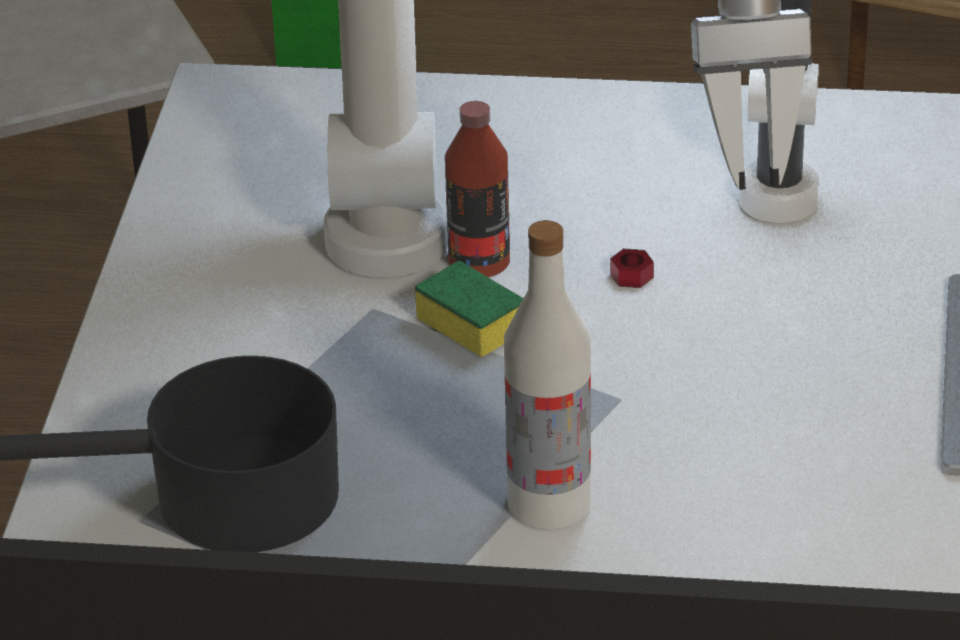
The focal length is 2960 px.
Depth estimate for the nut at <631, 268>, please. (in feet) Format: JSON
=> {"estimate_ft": 9.7}
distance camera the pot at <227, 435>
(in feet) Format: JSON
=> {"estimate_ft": 9.1}
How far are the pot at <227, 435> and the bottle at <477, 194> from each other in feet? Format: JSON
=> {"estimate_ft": 1.2}
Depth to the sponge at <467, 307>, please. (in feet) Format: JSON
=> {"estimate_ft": 9.4}
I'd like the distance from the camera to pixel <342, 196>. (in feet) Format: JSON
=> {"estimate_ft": 9.6}
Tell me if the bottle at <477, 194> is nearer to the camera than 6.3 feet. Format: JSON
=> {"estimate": false}
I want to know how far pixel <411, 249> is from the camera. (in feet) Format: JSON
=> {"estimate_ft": 9.7}
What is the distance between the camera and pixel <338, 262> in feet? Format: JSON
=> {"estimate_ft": 9.8}
